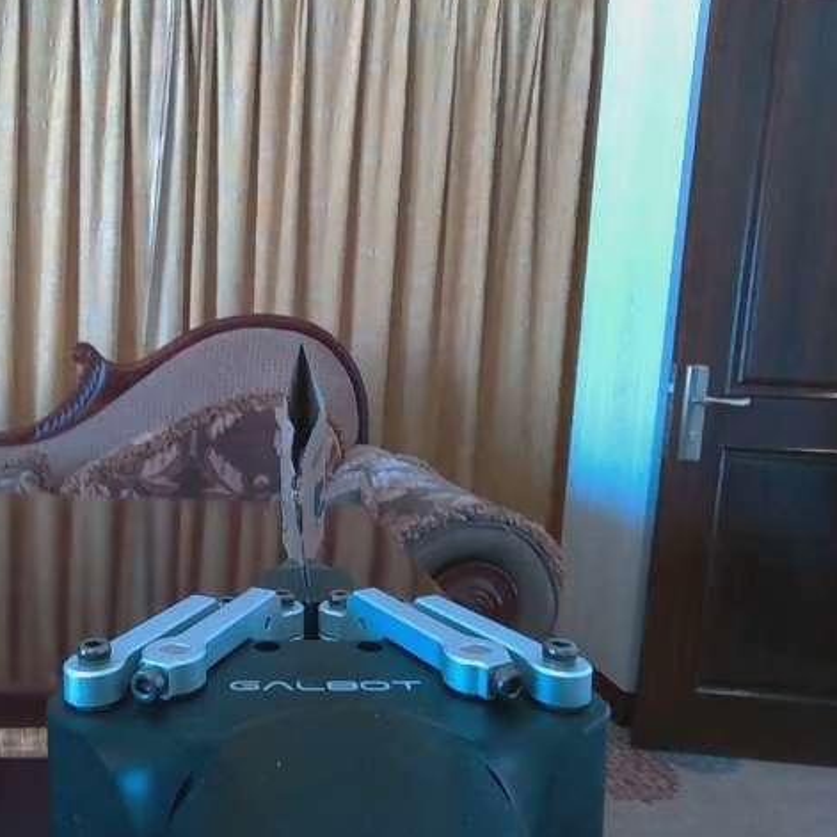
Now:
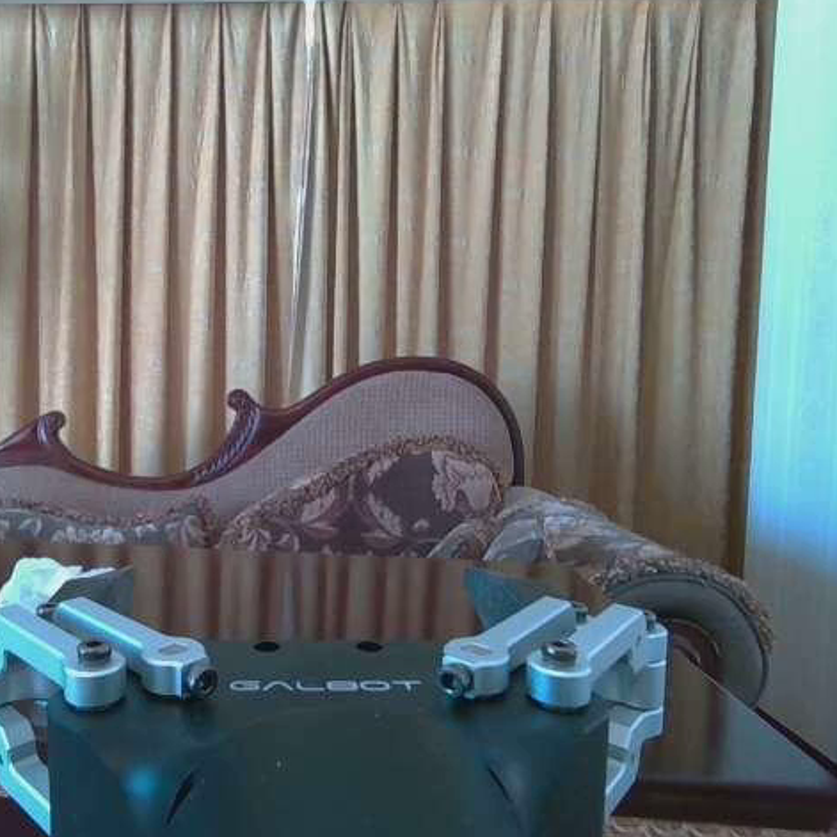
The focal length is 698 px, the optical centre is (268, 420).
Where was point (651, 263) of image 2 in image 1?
[496, 236]
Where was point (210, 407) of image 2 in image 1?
[61, 362]
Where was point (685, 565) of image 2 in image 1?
[491, 513]
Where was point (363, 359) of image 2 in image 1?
[218, 317]
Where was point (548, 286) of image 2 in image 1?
[401, 253]
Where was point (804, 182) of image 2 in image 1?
[623, 164]
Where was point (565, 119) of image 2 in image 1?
[422, 89]
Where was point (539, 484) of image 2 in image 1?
[384, 443]
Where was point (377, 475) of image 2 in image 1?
[220, 430]
